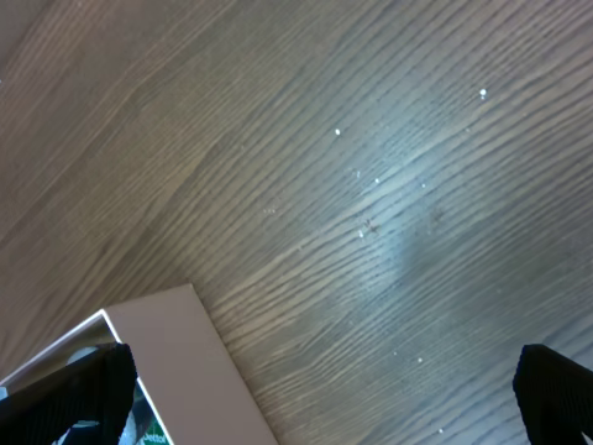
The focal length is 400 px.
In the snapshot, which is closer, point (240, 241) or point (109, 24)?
point (240, 241)

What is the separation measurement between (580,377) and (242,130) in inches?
13.08

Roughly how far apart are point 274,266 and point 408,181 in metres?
0.137

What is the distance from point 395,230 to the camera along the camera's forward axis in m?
0.319

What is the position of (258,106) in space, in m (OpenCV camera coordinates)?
(-0.033, -0.103, 0.359)

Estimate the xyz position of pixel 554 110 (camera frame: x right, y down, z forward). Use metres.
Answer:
(0.185, -0.080, 0.275)

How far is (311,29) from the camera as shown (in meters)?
0.339

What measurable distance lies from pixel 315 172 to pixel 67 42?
316mm

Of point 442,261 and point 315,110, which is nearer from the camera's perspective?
point 442,261

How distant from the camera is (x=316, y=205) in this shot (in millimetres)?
342

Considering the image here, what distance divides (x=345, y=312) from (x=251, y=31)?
0.261 metres

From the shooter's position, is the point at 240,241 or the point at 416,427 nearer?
the point at 416,427

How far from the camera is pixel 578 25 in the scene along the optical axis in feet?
0.877

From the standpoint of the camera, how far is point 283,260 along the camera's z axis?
35.5 cm

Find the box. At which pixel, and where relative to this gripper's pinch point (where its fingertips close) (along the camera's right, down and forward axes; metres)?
(174,359), offset (-0.100, 0.072, 0.224)

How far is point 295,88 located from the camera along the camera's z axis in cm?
34.6

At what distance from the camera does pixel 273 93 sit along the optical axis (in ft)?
1.160

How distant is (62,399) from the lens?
0.075 m
